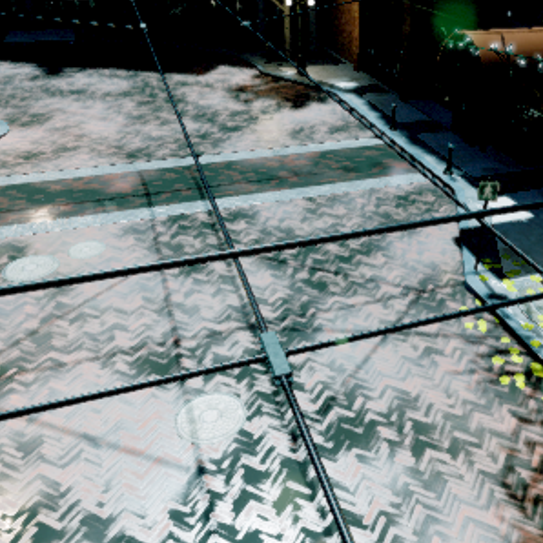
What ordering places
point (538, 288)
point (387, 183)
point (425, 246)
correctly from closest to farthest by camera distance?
point (538, 288)
point (425, 246)
point (387, 183)

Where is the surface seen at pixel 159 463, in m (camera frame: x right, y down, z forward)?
(-1.45, 2.61, 8.26)

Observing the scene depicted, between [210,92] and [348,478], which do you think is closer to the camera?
[348,478]

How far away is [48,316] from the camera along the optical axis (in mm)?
11416

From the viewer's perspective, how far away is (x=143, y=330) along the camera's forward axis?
10842 millimetres

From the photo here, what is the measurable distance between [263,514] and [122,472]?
6.69ft

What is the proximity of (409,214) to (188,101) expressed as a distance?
1204 centimetres

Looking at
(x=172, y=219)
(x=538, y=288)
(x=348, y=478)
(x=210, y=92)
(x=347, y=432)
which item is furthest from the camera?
(x=210, y=92)

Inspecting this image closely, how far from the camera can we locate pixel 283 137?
1918cm

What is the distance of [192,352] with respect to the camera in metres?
10.2

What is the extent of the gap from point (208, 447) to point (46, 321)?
449cm

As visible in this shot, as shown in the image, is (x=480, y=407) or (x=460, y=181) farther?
(x=460, y=181)

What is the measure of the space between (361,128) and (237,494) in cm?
1479

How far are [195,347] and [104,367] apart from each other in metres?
1.45

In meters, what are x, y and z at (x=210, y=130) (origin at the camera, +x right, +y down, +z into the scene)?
(-1.88, -4.70, 19.98)

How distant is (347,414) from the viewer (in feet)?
28.5

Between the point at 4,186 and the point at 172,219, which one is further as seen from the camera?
the point at 4,186

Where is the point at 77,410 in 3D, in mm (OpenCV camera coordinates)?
(-2792, 2073, 9266)

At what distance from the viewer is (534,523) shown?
6851 millimetres

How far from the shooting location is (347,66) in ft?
88.2

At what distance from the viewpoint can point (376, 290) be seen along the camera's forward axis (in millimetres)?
11437

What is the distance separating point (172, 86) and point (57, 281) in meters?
24.5

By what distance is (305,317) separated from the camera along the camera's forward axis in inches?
426
